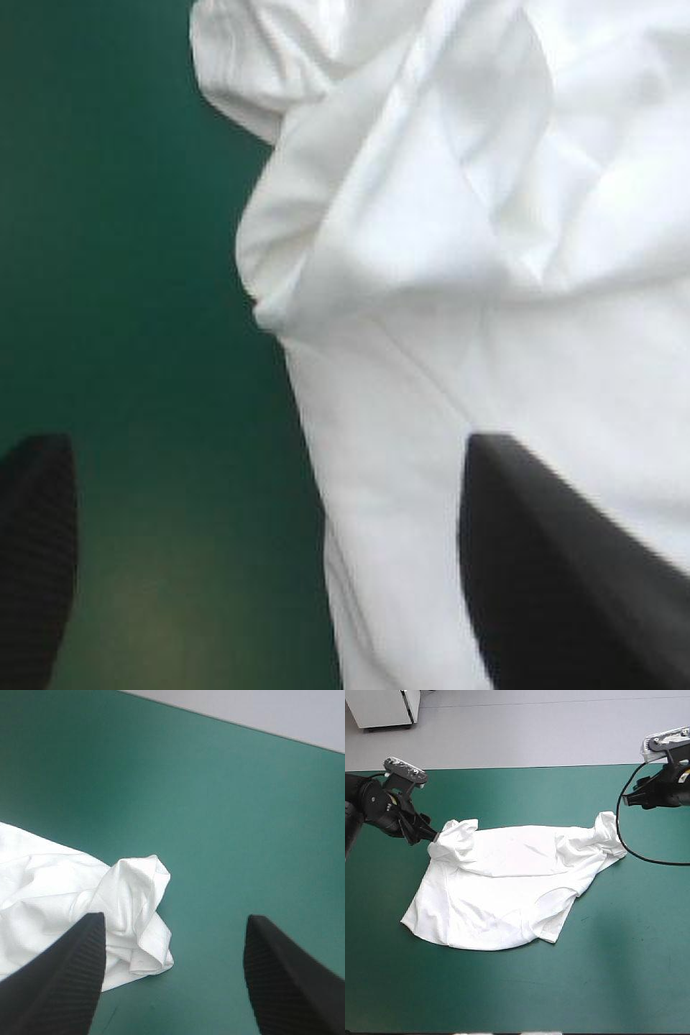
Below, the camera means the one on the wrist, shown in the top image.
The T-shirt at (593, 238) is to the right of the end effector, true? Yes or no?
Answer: Yes.
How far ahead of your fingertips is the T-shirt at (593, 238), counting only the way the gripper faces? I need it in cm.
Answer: 19 centimetres.
